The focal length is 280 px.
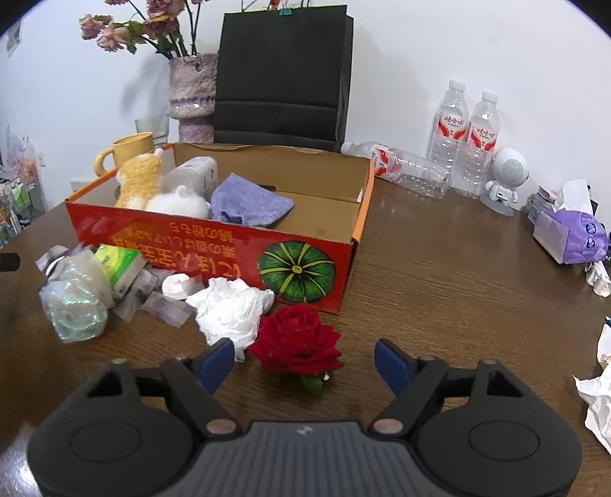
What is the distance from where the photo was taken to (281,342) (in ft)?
0.57

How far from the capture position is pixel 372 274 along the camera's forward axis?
0.28 metres

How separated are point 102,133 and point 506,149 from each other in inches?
47.47

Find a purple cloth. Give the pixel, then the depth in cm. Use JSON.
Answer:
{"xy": [248, 202], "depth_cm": 34.5}

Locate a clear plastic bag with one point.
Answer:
(74,302)

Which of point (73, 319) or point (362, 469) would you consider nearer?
point (362, 469)

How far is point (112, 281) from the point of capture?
8.27 inches

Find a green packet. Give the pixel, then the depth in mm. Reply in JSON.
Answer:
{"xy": [118, 263], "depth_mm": 223}

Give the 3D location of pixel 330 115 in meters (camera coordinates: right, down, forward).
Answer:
(0.042, -0.277, 0.435)

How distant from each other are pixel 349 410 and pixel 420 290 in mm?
146

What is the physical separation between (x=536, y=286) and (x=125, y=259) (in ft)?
1.56

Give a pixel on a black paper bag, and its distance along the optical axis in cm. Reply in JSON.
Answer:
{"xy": [282, 72], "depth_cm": 41.3}

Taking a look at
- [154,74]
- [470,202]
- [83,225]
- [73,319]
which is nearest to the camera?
[73,319]

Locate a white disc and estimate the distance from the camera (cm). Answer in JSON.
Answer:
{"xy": [177, 286], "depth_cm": 23.1}

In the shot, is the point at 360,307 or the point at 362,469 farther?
the point at 360,307

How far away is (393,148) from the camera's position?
1.557 ft

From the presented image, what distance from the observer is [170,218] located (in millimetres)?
205

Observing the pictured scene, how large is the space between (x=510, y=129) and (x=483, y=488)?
643mm

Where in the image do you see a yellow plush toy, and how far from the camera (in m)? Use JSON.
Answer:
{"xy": [139, 179], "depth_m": 0.263}

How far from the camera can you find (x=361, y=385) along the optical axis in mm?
182

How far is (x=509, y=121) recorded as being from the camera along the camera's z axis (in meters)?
0.41

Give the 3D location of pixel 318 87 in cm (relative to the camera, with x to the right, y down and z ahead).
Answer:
(2.1, -32.3, 41.1)

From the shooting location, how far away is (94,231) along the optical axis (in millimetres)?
247
